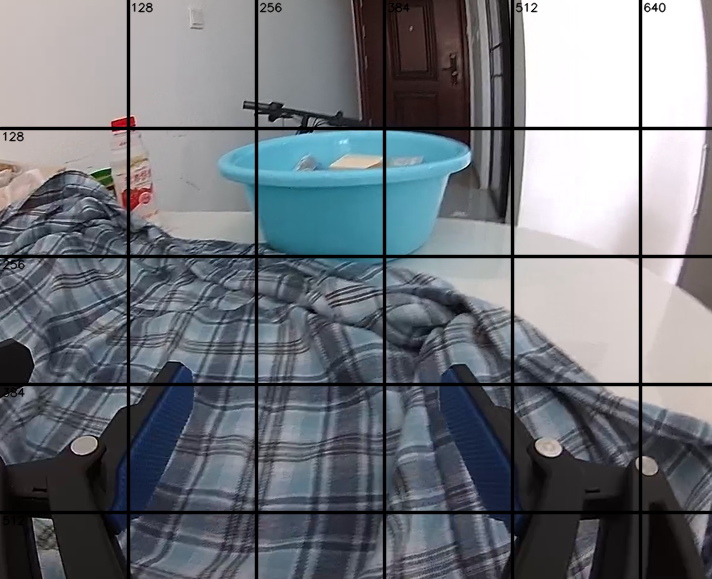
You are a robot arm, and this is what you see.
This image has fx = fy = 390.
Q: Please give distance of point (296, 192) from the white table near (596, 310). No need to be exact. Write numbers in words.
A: three hundred eighteen millimetres
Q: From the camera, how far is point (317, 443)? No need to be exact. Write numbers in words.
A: two hundred twenty millimetres
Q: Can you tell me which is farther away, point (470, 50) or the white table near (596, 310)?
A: point (470, 50)
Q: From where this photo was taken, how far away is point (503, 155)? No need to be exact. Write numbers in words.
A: two thousand three hundred sixty-three millimetres
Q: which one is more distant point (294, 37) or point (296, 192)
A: point (294, 37)
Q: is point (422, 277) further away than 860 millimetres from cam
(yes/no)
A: no
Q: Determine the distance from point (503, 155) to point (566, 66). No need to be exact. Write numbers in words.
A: one thousand two hundred thirty-three millimetres
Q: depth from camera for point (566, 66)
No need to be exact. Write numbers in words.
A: one thousand one hundred forty-three millimetres
